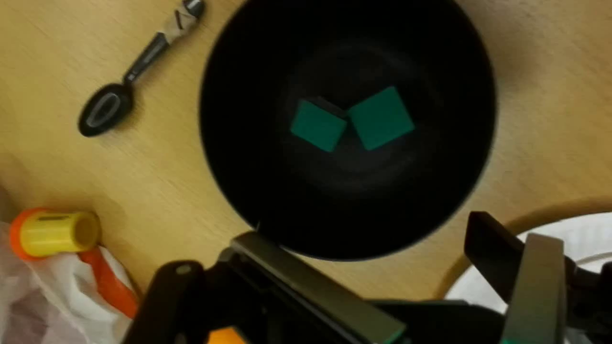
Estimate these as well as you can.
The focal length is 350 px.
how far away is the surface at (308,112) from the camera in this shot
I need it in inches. 9.1in
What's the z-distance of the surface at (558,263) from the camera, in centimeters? 10.4cm
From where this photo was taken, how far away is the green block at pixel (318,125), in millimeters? 232mm
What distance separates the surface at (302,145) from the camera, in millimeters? 271mm
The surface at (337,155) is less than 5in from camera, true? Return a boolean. false
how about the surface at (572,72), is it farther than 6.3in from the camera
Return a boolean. true
